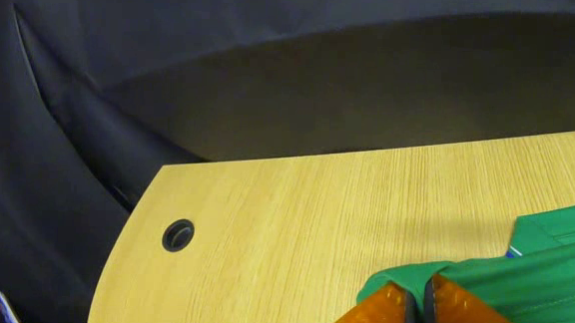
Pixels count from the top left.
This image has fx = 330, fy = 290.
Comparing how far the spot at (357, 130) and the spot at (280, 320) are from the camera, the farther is the spot at (357, 130).
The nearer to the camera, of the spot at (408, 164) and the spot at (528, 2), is the spot at (528, 2).
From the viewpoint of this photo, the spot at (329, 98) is 31.1 cm away.
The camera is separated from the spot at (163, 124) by 44.2 cm.
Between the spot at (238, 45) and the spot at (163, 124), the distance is 20.9 cm.
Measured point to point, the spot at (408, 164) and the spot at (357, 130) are 6.9 cm apart.
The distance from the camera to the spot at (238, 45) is 29.4 cm.
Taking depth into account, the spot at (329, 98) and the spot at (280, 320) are 23.7 cm apart.
